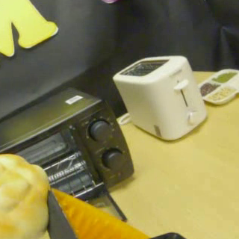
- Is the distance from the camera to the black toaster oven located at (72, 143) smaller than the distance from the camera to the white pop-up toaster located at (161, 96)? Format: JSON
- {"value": true}
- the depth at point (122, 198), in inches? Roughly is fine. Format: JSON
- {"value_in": 17}
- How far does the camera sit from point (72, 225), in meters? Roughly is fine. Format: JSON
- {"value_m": 0.11}
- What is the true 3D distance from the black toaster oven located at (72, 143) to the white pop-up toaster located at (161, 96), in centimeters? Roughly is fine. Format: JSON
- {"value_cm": 21}
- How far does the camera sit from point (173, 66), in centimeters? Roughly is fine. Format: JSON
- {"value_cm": 49}
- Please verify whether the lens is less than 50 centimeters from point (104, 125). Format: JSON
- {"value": true}
